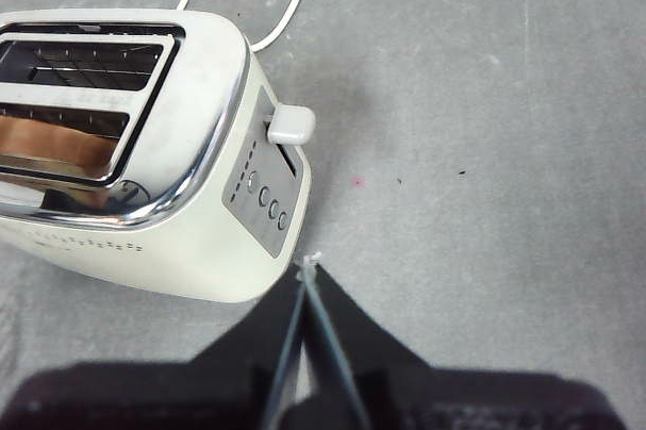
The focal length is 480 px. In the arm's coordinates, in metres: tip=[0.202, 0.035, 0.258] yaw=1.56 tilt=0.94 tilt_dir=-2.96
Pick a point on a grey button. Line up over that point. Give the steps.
Grey button: at (252, 183)
Spot straight below the gripper: (396, 395)
Gap right in the image ≈ -0.069 m
Gap up in the image ≈ 0.106 m
Image right, in the arm's axes = (cos(yaw), sin(yaw)) = (cos(1.56), sin(1.56)) = (0.011, 1.000)
Image up, in the arm's axes = (-sin(yaw), cos(yaw)) = (-1.000, 0.011)
Move = gap right × image right + gap up × image up = -0.069 × (0.011, 1.000) + 0.106 × (-1.000, 0.011) = (-0.107, -0.068) m
New position = tip + move = (0.202, 0.035) + (-0.107, -0.068) = (0.095, -0.033) m
Length of the move = √((-0.107)² + (-0.068)²) = 0.127 m
Lined up to begin with (within 0.02 m)? 0.127 ≥ 0.02, so no
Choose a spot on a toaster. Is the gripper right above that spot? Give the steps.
Toaster: at (136, 159)
Spot straight below the gripper: (396, 395)
Gap right in the image ≈ -0.114 m
Gap up in the image ≈ 0.096 m
Image right, in the arm's axes = (cos(yaw), sin(yaw)) = (cos(1.56), sin(1.56)) = (0.011, 1.000)
Image up, in the arm's axes = (-sin(yaw), cos(yaw)) = (-1.000, 0.011)
Move = gap right × image right + gap up × image up = -0.114 × (0.011, 1.000) + 0.096 × (-1.000, 0.011) = (-0.097, -0.113) m
New position = tip + move = (0.202, 0.035) + (-0.097, -0.113) = (0.105, -0.078) m
Length of the move = √((-0.097)² + (-0.113)²) = 0.149 m
Lined up (within 0.02 m)? 0.149 ≥ 0.02, so no
